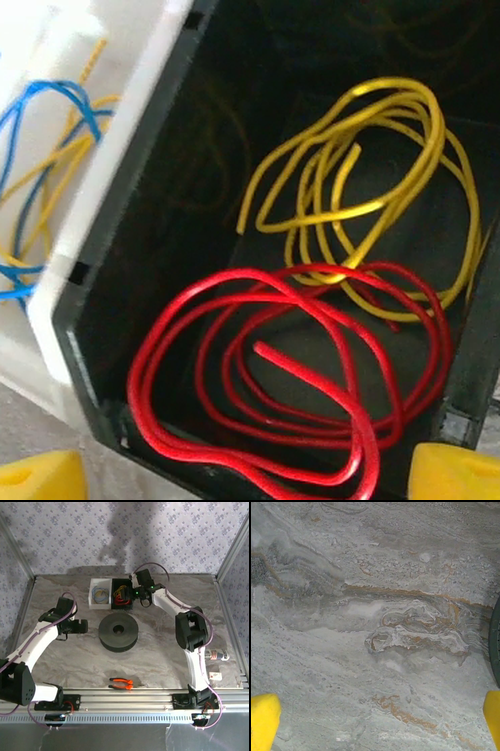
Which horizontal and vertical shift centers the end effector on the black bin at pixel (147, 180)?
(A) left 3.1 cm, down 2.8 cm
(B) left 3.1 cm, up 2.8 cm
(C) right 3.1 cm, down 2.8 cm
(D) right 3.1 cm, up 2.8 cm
(B)

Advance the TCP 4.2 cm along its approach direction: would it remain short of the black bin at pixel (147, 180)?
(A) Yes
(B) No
(A)

